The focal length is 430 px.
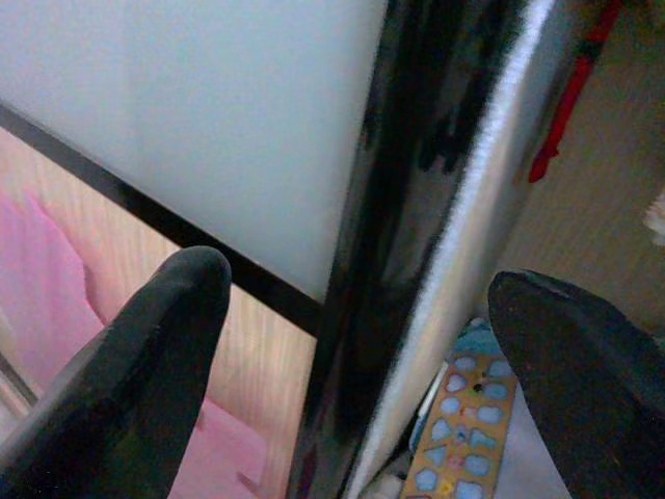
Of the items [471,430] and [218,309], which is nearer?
[218,309]

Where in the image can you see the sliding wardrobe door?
[436,208]

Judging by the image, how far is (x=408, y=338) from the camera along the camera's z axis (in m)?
0.175

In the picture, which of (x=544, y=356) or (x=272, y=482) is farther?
(x=272, y=482)

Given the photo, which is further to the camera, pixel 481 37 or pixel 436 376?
pixel 436 376

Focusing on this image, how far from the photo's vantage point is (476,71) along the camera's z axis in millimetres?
114

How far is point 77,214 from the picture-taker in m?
0.304

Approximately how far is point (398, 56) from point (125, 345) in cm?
10.0

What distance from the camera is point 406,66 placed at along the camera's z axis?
117 mm

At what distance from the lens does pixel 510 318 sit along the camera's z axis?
0.302 feet

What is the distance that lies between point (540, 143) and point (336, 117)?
328 mm

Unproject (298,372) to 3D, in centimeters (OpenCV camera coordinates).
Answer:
(-1.9, 6.4, 21.8)

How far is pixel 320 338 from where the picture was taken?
19.1 centimetres

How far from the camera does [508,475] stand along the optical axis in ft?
1.625

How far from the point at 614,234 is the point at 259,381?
0.497 meters

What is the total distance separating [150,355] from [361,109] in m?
0.102

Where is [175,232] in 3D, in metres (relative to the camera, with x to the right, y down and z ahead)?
(-0.091, -0.009, 0.239)

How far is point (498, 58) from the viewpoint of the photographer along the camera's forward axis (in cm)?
11.1
